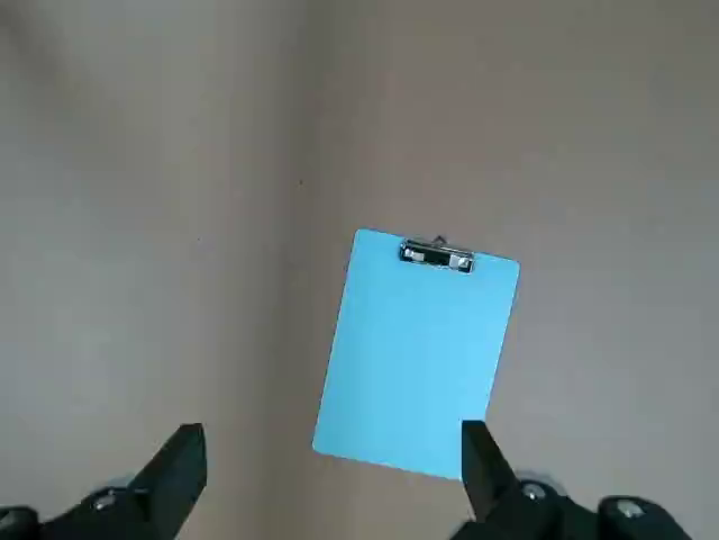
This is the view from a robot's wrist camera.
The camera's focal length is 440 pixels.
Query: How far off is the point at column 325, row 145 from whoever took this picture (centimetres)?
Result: 56 cm
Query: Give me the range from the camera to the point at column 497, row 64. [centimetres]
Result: 56 cm
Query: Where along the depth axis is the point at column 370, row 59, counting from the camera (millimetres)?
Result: 557 mm
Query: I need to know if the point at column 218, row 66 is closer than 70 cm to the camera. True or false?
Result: True
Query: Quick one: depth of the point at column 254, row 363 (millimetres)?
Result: 582 mm
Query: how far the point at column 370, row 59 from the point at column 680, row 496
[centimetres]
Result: 73 cm
